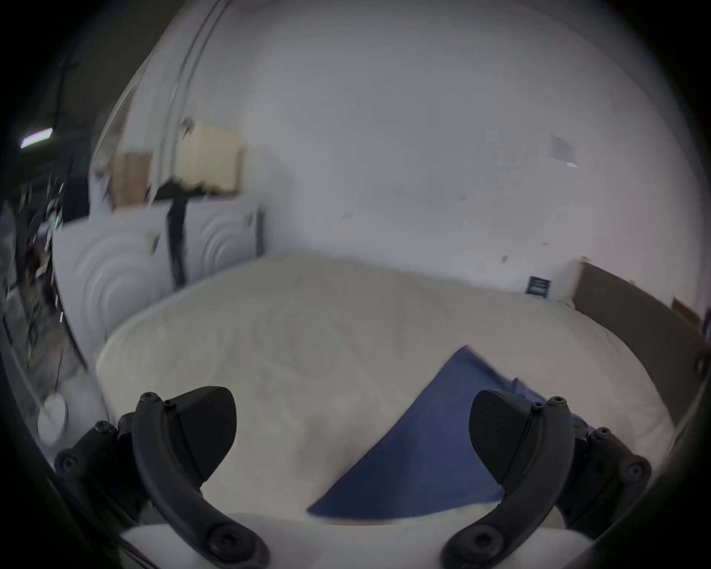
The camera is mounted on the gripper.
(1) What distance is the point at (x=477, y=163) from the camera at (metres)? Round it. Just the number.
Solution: 0.93
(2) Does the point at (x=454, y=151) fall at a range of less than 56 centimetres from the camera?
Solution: no
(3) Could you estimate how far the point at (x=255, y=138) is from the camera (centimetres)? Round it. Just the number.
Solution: 120
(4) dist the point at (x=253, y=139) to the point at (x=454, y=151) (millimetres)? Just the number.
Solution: 1378
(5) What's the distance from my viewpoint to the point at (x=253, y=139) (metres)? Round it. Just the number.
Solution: 1.20
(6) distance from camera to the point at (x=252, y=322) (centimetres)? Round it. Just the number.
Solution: 51
